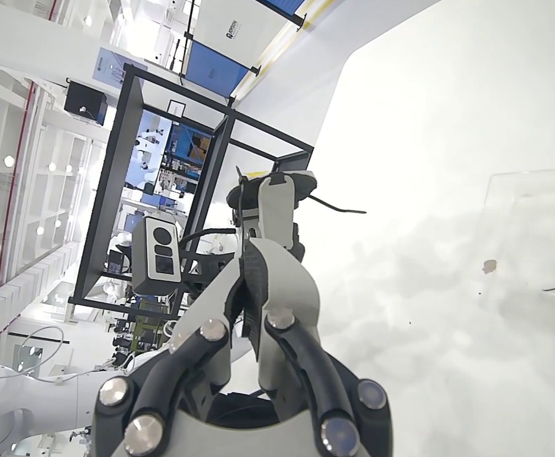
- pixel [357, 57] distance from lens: 57 centimeters
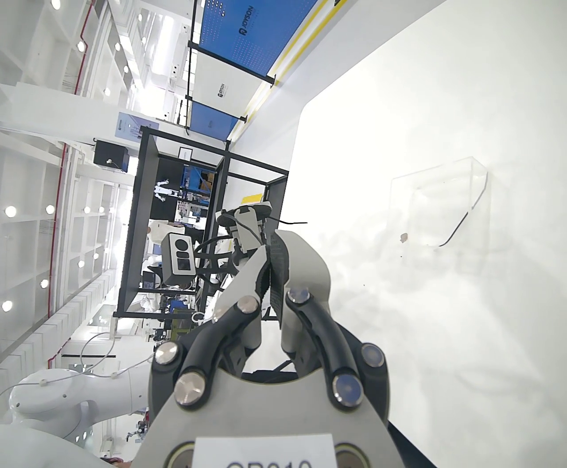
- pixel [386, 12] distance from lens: 119 centimeters
